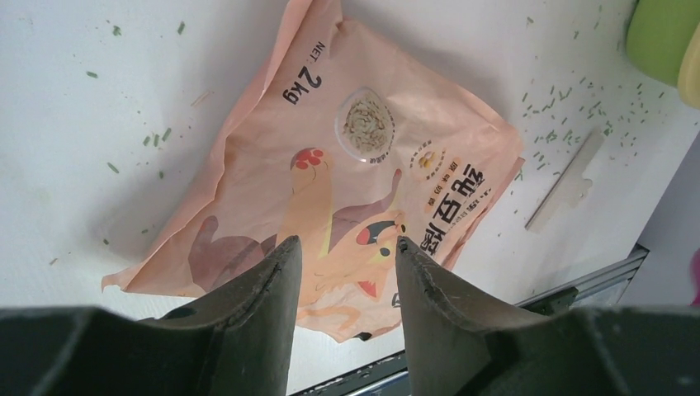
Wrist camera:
The white strip located at (561, 188) is how far from the camera? Report lengths in cm.

Somewhere near 46.3 cm.

Which is at a greater distance from the camera, the surface at (42, 236) or the surface at (536, 82)?

The surface at (536, 82), it's more distant.

What distance separates the surface at (151, 234) from the camera? Report lengths in cm.

26.9 cm.

What is the distance between the camera and the surface at (387, 319)? Report lengths in cm.

I'd estimate 35.3 cm.

How far does the camera sit from the surface at (511, 156)? Report lengths in cm.

Estimated at 34.8 cm.

